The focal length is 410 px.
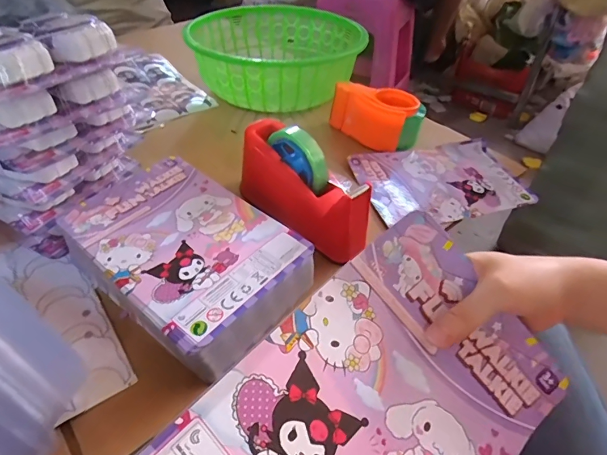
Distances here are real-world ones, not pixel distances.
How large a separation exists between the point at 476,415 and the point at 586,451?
0.178 metres

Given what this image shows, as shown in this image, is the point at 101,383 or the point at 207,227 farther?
the point at 207,227

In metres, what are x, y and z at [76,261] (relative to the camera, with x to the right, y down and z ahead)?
(-0.266, 0.040, 0.481)

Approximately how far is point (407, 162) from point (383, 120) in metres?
0.077

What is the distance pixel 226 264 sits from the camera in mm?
430

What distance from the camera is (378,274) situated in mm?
292

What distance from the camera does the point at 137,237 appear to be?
45.1 cm

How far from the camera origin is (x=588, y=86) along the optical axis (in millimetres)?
788

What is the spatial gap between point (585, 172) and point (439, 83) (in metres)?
1.032

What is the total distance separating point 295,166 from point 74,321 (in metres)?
0.302

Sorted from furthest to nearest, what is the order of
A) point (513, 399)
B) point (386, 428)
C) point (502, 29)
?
point (502, 29), point (513, 399), point (386, 428)

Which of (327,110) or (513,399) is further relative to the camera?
(327,110)

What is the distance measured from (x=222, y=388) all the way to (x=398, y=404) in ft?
0.367

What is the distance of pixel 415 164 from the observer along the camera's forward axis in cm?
65.4

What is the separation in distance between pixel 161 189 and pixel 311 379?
0.351 metres

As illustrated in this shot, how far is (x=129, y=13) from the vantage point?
3.597 feet

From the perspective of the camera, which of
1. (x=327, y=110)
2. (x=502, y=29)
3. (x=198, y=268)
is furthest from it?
(x=502, y=29)

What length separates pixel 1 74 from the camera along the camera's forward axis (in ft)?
1.195

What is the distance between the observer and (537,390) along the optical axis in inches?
11.38

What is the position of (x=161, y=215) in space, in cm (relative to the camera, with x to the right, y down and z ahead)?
(-16.4, -1.4, 47.6)

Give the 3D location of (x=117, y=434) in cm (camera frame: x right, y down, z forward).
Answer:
(-16.3, 18.2, 35.9)

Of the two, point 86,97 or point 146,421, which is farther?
point 86,97

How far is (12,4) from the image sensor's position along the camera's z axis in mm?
951
